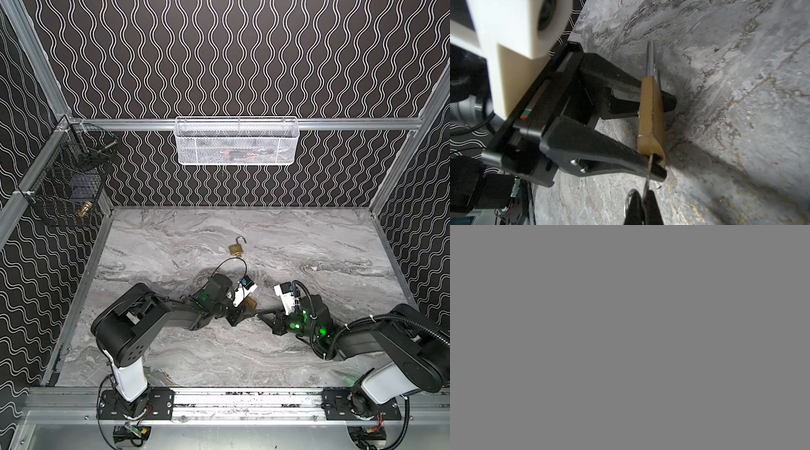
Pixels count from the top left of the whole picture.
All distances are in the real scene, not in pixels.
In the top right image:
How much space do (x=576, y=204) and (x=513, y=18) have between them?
22.1 cm

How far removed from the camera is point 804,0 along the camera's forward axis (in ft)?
0.334

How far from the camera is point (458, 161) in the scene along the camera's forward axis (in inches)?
12.93

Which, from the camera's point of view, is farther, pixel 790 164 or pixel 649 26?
pixel 649 26

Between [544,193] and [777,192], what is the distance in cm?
32.8

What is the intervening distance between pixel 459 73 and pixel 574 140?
10.5 cm

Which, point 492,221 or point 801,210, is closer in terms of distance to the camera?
point 801,210

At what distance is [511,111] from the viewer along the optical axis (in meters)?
0.110

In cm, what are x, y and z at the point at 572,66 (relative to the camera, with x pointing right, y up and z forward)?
(-4.4, 3.3, 13.2)

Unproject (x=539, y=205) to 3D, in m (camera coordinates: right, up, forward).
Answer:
(-0.154, -0.149, 0.309)

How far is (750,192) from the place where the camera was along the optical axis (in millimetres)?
96

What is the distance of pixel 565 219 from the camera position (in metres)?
0.236

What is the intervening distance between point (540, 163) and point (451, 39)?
0.086 m

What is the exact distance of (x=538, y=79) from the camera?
0.409 ft

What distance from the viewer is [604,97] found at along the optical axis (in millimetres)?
145

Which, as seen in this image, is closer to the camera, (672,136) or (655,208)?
(655,208)

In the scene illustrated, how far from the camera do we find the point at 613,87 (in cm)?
13.2

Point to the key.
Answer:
(649, 170)
